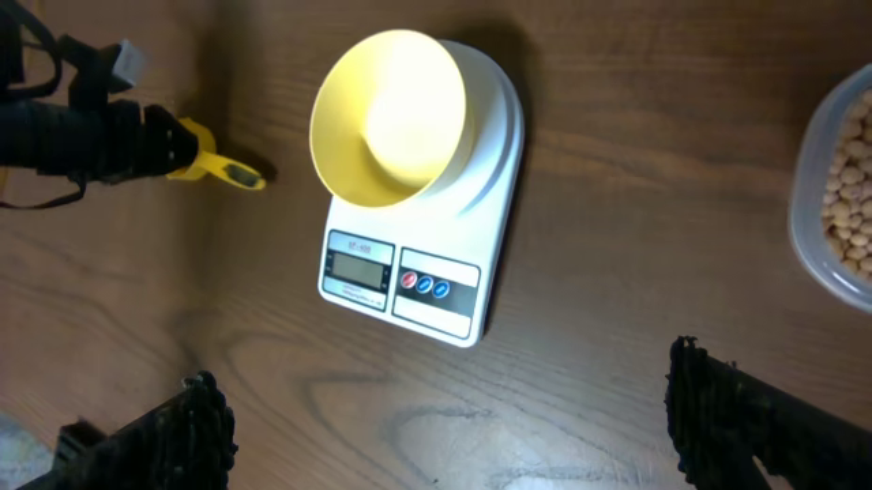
- fingers-to-pale-yellow bowl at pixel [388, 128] vertical offset, tool frame: Up by 11 millimeters
- the small display separation from fingertips: 280 millimeters
- the white scale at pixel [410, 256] distance (gripper tips): 247 millimeters
- remaining end effector advance to the pale-yellow bowl: 267 millimeters
- the pale-yellow bowl lateral displacement from the jaws: Left by 34 millimeters
